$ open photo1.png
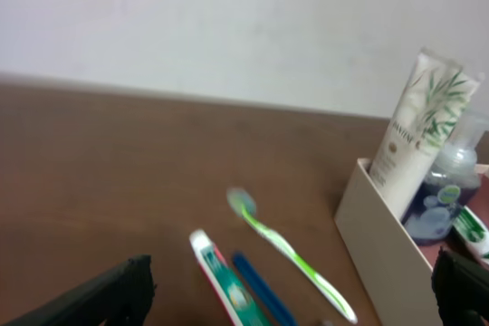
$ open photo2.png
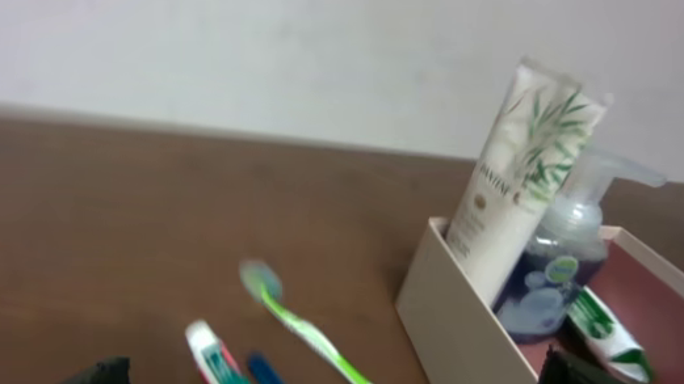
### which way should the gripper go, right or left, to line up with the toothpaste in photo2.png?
right

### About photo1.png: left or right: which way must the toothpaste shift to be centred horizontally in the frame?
left

